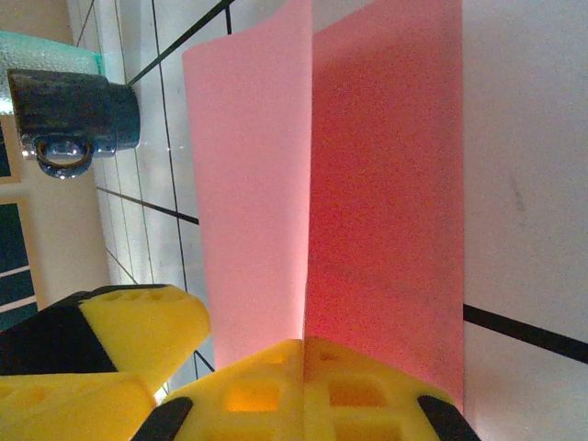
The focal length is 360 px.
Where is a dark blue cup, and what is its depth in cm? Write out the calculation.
Pixel: (76, 118)
Edges: (73, 73), (73, 176)
Size in the image = 176 - 73 = 103 px
Physical size ~ 7.7 cm
Distance from the camera = focal length * physical size / size in the image = 360 * 7.7 / 103 = 26.9 cm
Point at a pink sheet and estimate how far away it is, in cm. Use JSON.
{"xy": [384, 298], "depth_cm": 10.3}
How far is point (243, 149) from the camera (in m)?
0.16
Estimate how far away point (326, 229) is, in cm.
11.9
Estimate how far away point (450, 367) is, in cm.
8.8
